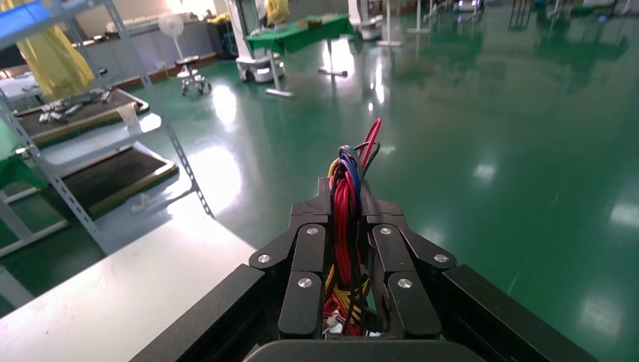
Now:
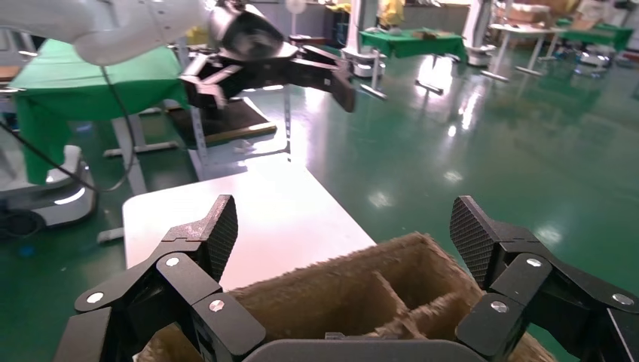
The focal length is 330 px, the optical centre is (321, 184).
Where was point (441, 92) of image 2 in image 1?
[346, 74]
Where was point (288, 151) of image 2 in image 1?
[197, 189]
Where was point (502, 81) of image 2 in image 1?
[398, 47]
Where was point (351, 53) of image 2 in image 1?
[245, 62]
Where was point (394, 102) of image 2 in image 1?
[304, 97]
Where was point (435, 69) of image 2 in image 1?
[333, 53]
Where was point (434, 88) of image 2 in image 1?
[337, 72]
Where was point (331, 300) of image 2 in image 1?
out of view
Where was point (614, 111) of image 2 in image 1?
[500, 47]
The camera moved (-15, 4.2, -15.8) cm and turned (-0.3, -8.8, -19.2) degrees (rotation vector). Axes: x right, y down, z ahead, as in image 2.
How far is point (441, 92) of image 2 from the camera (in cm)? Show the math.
In image 1: (346, 74)
Lens distortion: small
Corrected for the turn = (346, 74) rotated by (0.3, 8.8, 19.2) degrees = (434, 92)
Parallax in x = 434 - 441 = -7 px, too small to triangulate
Depth ≈ 415.0 cm
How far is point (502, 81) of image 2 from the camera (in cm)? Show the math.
In image 1: (398, 47)
Lens distortion: small
Corrected for the turn = (398, 47) rotated by (0.3, 8.8, 19.2) degrees = (498, 80)
Parallax in x = 498 - 502 = -4 px, too small to triangulate
Depth ≈ 464.9 cm
